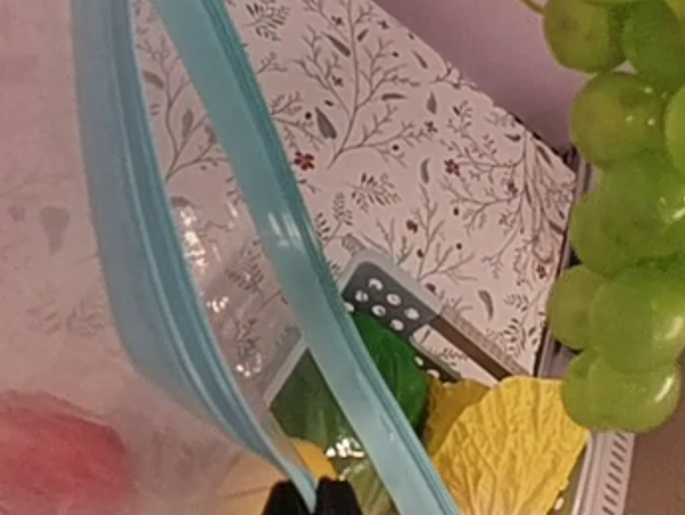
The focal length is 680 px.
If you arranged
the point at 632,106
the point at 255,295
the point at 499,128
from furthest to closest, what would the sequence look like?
the point at 499,128
the point at 255,295
the point at 632,106

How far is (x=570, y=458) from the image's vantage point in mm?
387

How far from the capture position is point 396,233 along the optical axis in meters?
0.543

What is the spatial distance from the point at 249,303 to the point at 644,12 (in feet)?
1.181

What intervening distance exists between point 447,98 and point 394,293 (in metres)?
0.326

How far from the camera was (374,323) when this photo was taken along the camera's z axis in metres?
0.397

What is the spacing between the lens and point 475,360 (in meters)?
0.417

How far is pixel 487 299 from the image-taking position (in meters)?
0.560

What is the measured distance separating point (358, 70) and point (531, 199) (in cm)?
21.6

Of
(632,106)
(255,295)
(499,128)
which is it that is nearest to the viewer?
(632,106)

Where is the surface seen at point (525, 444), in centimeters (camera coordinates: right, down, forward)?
(10.4, 10.9, 37.2)

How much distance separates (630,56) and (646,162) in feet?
0.055

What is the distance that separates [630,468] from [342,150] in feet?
1.255

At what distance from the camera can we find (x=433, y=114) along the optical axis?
2.118ft

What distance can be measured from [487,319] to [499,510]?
0.714 ft

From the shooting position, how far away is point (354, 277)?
402mm

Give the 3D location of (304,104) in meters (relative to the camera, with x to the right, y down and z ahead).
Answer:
(-0.032, -0.128, 0.558)

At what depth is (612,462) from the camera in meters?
0.548

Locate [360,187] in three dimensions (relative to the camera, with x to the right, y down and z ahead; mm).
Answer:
(14, -56, 545)

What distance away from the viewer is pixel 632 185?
9.8 centimetres

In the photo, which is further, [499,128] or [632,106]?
[499,128]
